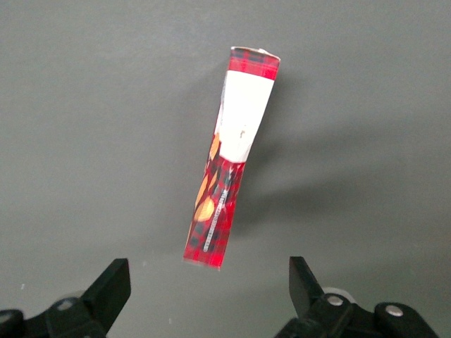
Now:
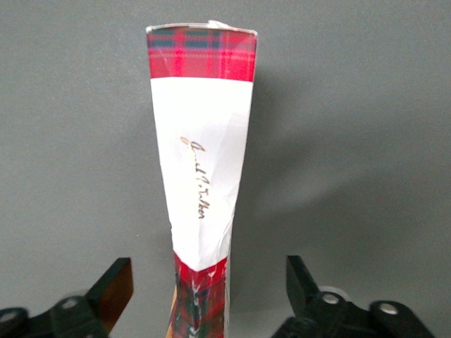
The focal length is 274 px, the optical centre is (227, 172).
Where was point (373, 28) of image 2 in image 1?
[344, 56]
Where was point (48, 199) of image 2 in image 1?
[121, 126]
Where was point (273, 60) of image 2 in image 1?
[283, 64]
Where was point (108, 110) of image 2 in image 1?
[174, 75]
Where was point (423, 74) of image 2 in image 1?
[368, 90]
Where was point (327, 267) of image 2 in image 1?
[291, 200]
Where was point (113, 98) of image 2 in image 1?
[179, 68]
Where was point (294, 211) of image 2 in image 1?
[278, 160]
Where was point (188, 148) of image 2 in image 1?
[240, 104]
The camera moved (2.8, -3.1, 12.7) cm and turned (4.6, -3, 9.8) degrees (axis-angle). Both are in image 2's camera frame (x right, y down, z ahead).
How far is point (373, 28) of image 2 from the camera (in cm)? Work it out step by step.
In image 1: (344, 56)
Lens distortion: small
With the camera's turn undone = (344, 56) rotated by (-4.6, 3, -9.8) degrees = (337, 60)
Disparity in x = 337 - 373 = -36 px
Pixels from centre = 337 - 227 = 110 px
Depth = (focal length × move right - pixels from centre × move ahead) / disparity = (274 × 2.8 - 110 × 12.7) / (-36) = (767.2 - 1397) / (-36) = -629.8 / (-36) = 17.5 cm
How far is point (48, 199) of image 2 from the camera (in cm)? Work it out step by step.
In image 1: (121, 126)
Lens distortion: small
With the camera's turn undone = (121, 126) rotated by (-4.6, 3, -9.8) degrees = (134, 166)
Disparity in x = 134 - 48 = 86 px
Pixels from centre = 134 - 227 = -93 px
Depth = (focal length × move right - pixels from centre × move ahead) / disparity = (274 × 2.8 - (-93) × 12.7) / 86 = (767.2 - (-1181.1)) / 86 = 1948.3 / 86 = 22.7 cm
